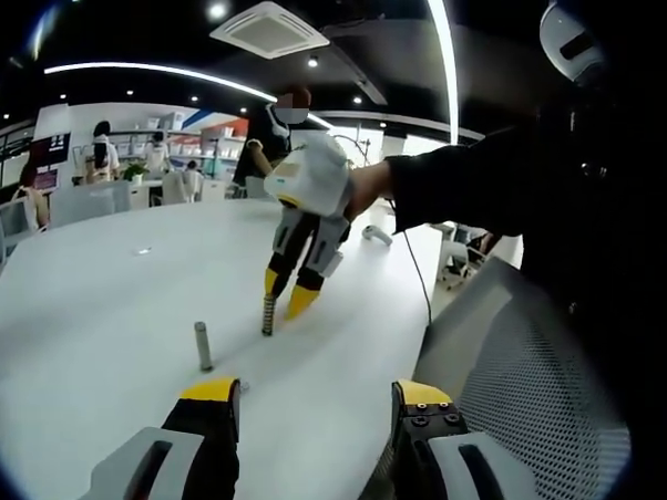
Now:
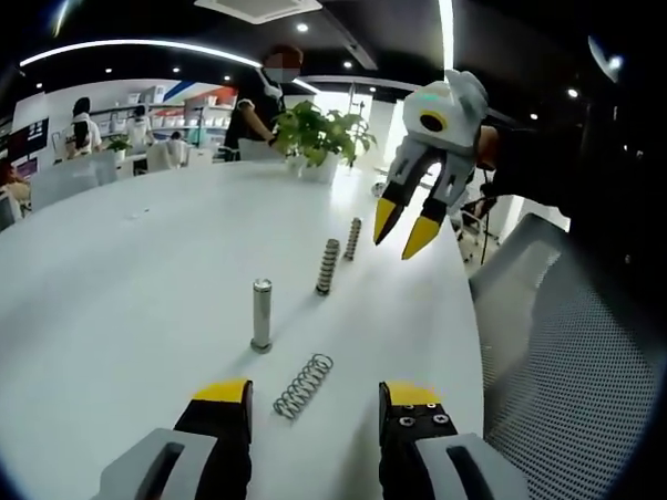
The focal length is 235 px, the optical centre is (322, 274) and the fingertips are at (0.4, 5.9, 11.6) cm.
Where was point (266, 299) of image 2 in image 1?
[206, 337]
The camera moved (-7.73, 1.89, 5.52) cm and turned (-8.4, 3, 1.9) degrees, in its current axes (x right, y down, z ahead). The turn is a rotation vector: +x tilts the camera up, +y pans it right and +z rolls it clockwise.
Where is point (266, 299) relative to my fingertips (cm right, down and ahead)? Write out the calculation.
Same point in image 1: (206, 337)
Lens distortion: too large to triangulate
Depth by eye ≈ 14.1 cm
Right of the camera = (x − centre x) × depth / focal length = (266 − 322) × 14.1 / 235 = -3.4 cm
Down from the camera = (y − centre y) × depth / focal length = (299 − 274) × 14.1 / 235 = 1.5 cm
From the fingertips = (right, down, depth) − fingertips = (-3.4, 1.5, 14.1) − (0.4, 5.9, 11.6) = (-3.8, -4.4, 2.5) cm
Would the fingertips close on that exact spot? no
